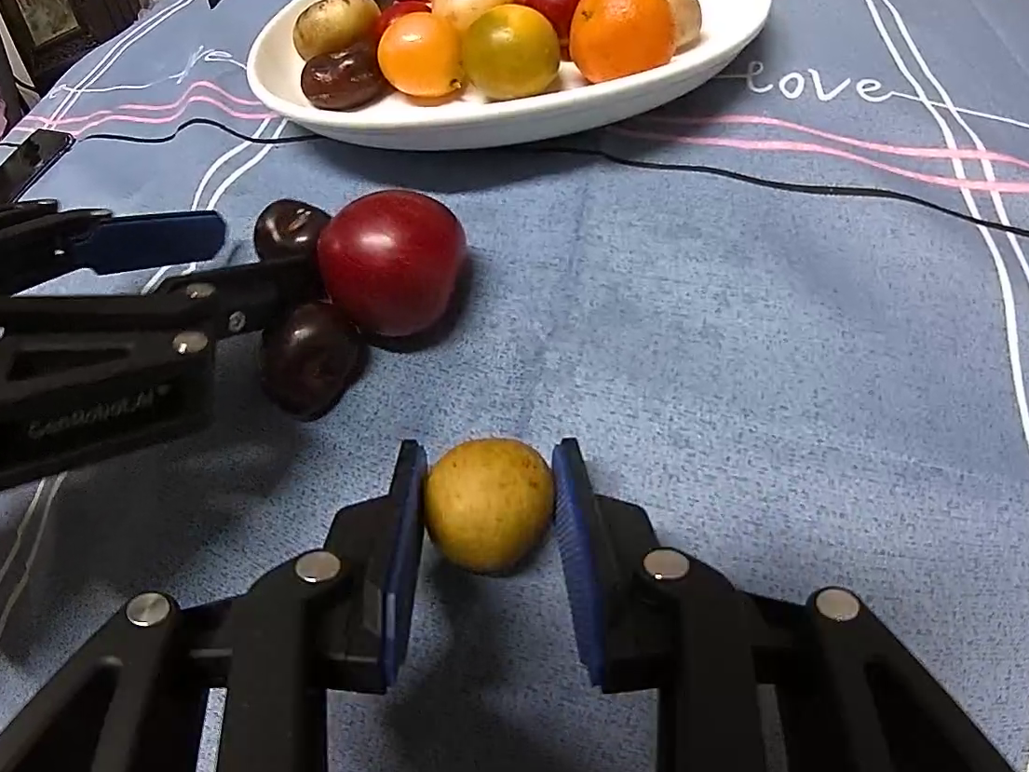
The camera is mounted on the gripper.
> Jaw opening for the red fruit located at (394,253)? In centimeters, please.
4.0 cm
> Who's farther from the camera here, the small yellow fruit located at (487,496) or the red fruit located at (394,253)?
The red fruit
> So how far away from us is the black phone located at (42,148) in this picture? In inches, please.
13.2 in
